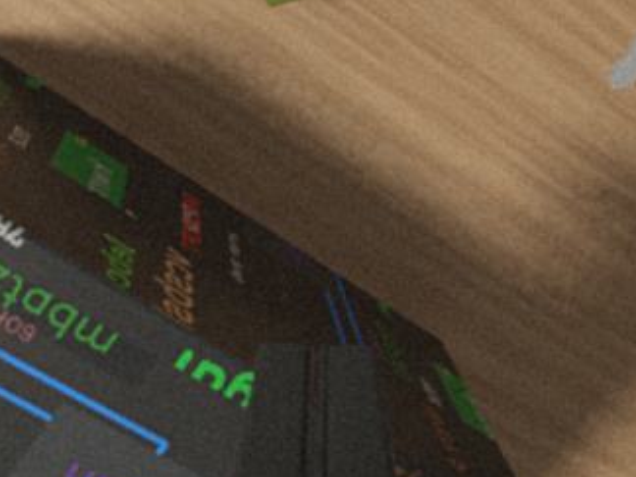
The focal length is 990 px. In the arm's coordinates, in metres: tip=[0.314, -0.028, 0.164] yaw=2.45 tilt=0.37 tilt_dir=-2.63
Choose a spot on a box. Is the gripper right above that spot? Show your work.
Box: at (30, 383)
Going straight down, the gripper lands at: (259, 152)
Error right in the picture ≈ -0.047 m
Error up in the picture ≈ -0.015 m
Picture right, in the arm's axes = (cos(yaw), sin(yaw)) = (cos(2.45), sin(2.45)) = (-0.770, 0.638)
Picture up, in the arm's axes = (-sin(yaw), cos(yaw)) = (-0.638, -0.770)
Move = error right × picture right + error up × picture up = -0.047 × (-0.770, 0.638) + (-0.015) × (-0.638, -0.770) = (0.046, -0.018) m
Goal = tip + move = (0.314, -0.028) + (0.046, -0.018) = (0.360, -0.046) m
Distance to move = √(0.046² + (-0.018)²) = 0.049 m
Lined up (within 0.02 m)? 0.049 ≥ 0.02, so no
